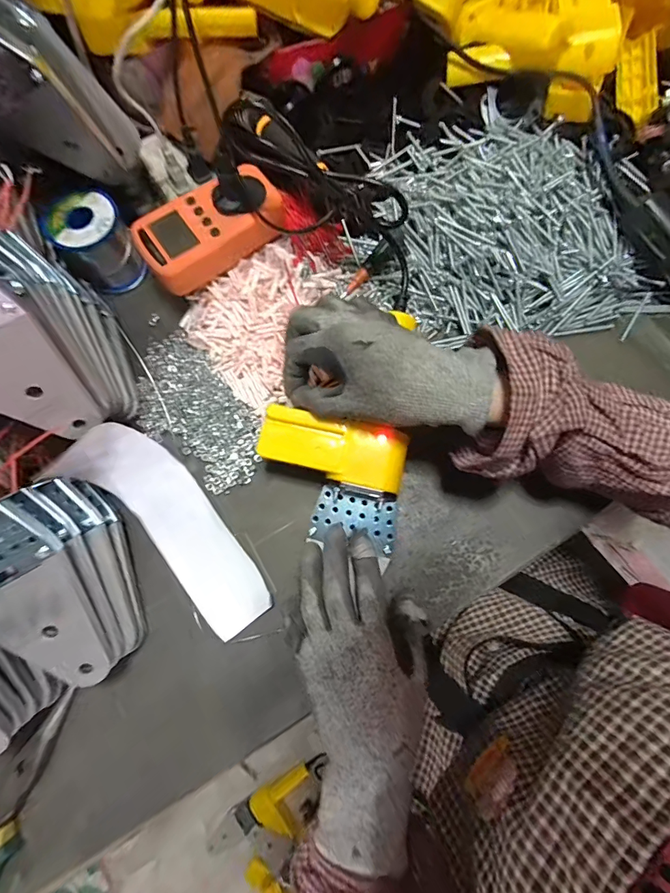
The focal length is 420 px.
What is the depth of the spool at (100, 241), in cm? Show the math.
Edges: (69, 193), (120, 294)
Actual size ≈ 10.8 cm
Size in pixels = √((120 - 69)² + (294 - 193)²) = 113 px
Depth = focal length · actual size / size in pixels = 420 · 10.8 / 113 = 40.1 cm
